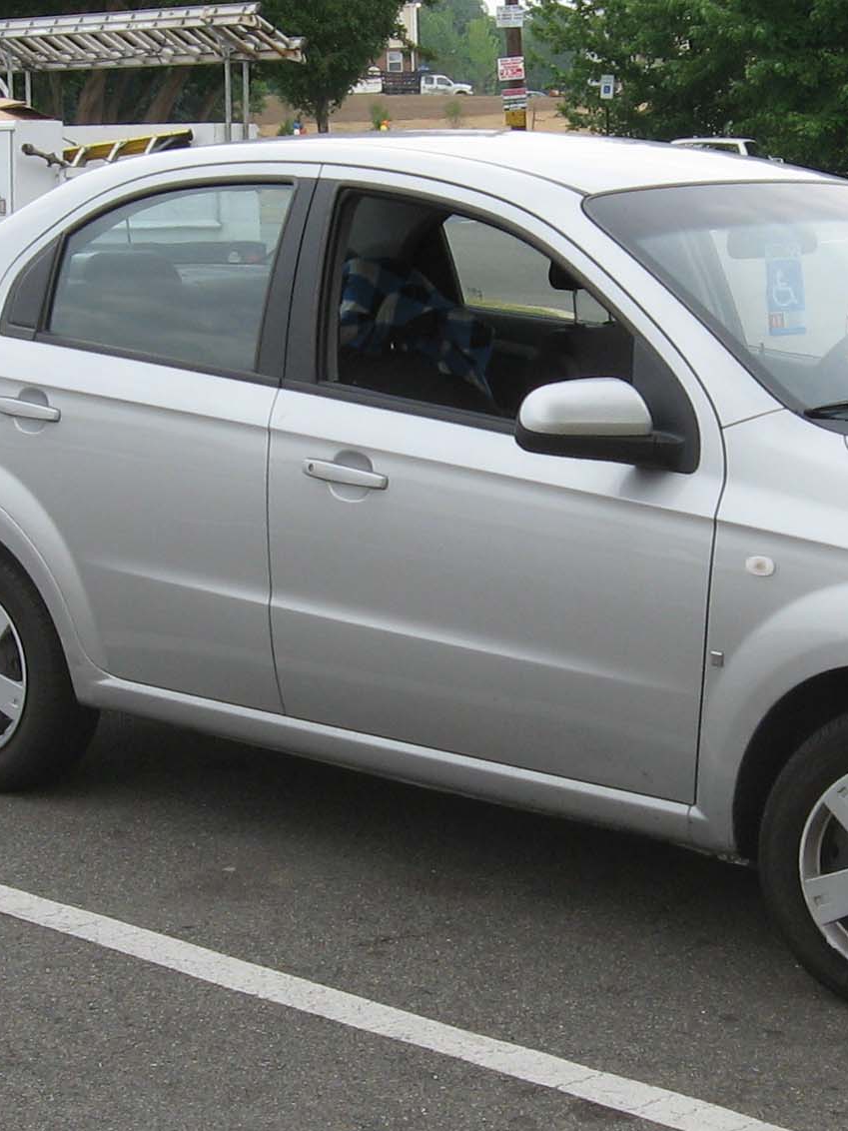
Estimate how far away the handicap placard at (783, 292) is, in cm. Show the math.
Opposite edges: (784, 248), (786, 337)
Real size ≈ 20.0 cm
Apparent size = √((786 - 784)² + (337 - 248)²) = 89 px
Focal length ≈ 2190 px
Distance = focal length × real size / apparent size = 2190 × 20.0 / 89 = 492.1 cm
